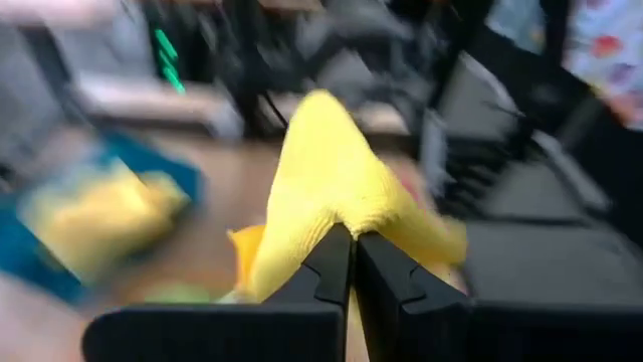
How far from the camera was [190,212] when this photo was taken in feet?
1.805

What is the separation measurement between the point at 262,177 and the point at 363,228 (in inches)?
22.01

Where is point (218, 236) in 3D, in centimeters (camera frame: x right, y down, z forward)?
(-17.2, 8.7, 53.1)

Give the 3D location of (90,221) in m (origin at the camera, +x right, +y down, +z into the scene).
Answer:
(-0.292, 0.048, 0.404)

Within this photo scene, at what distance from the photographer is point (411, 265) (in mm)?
74

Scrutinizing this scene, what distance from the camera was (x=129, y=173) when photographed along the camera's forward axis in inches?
18.90

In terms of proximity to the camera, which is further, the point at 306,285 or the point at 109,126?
the point at 109,126

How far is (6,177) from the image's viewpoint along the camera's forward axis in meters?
0.539

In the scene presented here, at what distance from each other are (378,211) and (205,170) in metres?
0.591

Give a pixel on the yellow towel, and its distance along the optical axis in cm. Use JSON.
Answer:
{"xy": [337, 215], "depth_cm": 11.2}

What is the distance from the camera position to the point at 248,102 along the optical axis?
2.053 ft

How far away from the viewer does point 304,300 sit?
0.059 metres

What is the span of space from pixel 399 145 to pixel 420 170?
0.251ft

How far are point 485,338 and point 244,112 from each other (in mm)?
651

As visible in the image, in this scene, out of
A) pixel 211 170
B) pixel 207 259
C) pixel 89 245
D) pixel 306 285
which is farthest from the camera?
pixel 211 170

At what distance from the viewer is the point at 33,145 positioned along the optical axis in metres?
0.610

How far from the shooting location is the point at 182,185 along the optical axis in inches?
20.99
